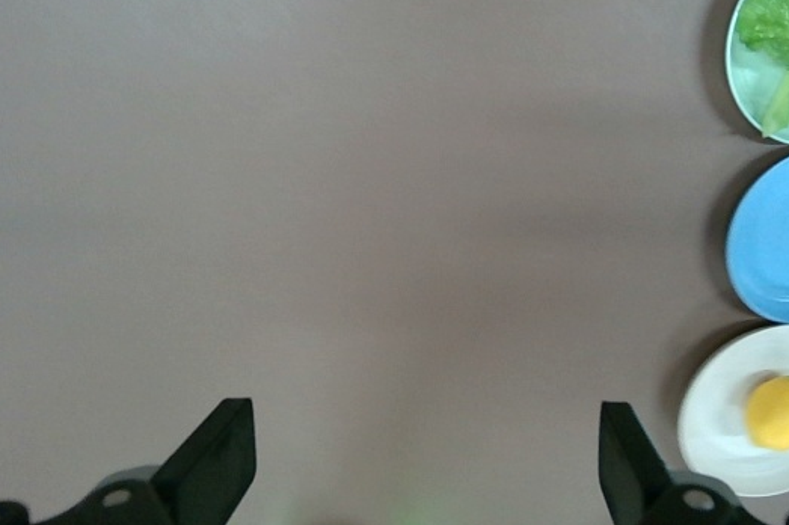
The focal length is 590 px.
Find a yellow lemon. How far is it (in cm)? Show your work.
Position in the image: (782, 403)
Endpoints: (781, 376), (781, 450)
Size in pixels = 450 - 376 = 74 px
Actual size ≈ 8.2 cm
Depth = focal length * actual size / size in pixels = 590 * 8.2 / 74 = 65.4 cm
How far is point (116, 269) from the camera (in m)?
0.579
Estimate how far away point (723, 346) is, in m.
0.664
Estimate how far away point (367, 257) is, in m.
0.597
